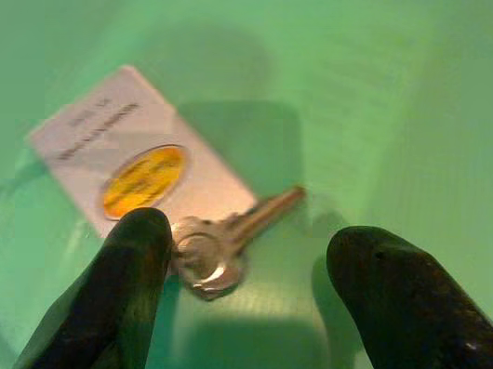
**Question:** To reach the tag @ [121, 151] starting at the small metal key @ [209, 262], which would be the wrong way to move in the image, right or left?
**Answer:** right

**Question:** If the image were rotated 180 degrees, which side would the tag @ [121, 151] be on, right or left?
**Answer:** right

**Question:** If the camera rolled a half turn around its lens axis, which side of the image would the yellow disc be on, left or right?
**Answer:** right

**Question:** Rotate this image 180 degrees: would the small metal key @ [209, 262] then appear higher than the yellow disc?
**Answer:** yes

